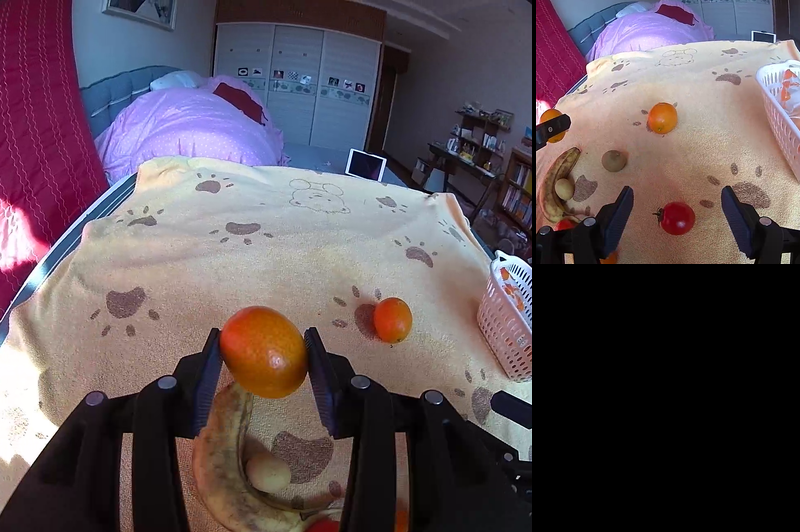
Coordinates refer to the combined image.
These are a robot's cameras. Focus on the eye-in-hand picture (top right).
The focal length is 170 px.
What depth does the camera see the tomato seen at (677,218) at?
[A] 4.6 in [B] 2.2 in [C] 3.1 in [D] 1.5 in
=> [A]
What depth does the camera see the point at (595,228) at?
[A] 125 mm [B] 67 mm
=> [B]
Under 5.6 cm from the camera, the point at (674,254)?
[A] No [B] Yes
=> [A]
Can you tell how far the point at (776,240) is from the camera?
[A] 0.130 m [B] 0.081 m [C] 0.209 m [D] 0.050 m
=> [D]
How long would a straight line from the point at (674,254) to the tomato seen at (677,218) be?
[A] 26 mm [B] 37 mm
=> [B]
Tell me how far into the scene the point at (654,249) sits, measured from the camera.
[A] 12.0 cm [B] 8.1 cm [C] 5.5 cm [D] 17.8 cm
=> [A]
